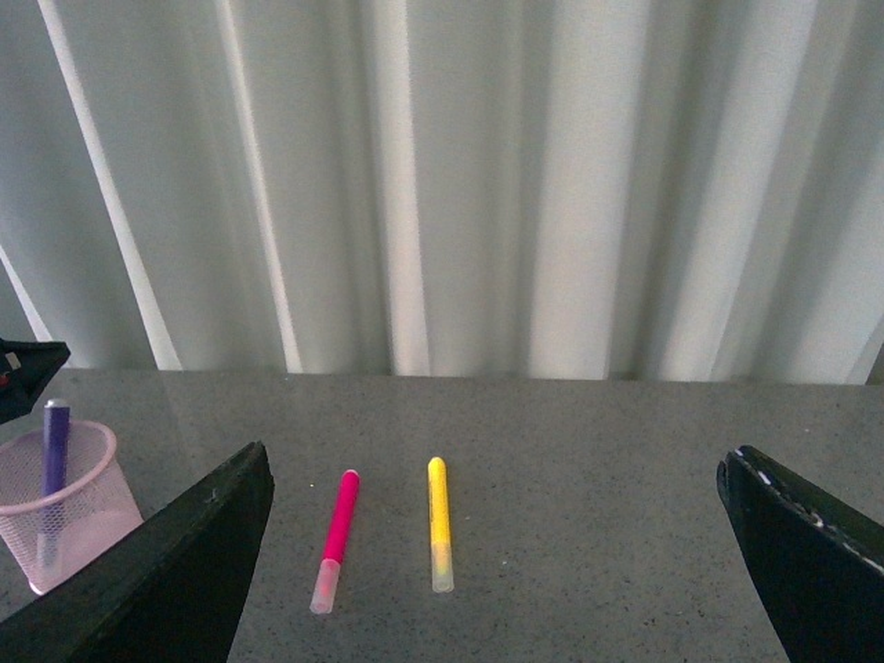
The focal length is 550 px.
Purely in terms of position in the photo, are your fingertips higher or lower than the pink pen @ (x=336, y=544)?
Higher.
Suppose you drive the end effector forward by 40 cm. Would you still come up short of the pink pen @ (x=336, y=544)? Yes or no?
No.
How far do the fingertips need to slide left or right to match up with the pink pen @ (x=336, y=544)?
92 mm to the left.
